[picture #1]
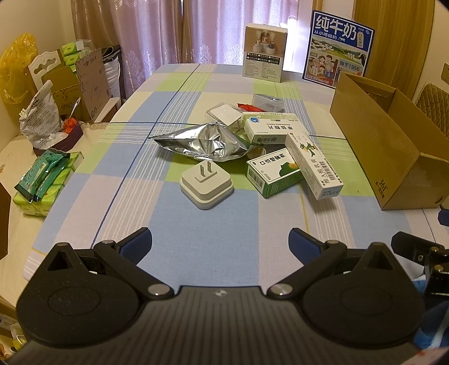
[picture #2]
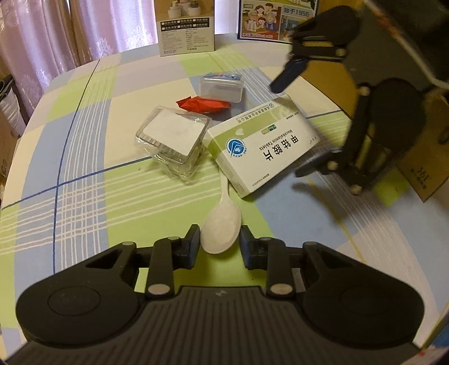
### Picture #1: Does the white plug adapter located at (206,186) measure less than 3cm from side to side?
No.

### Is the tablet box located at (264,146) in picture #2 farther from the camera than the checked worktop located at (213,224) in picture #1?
No.

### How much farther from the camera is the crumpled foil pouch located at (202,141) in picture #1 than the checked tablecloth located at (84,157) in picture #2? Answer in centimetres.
9.6cm.

